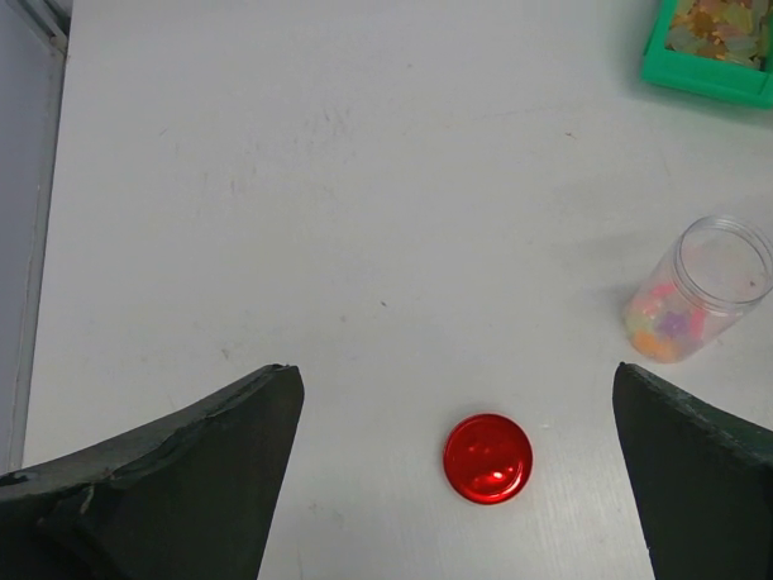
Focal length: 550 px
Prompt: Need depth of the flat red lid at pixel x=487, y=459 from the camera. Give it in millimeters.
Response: About 395 millimeters

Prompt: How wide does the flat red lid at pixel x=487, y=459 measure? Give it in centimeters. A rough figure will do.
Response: About 6 centimeters

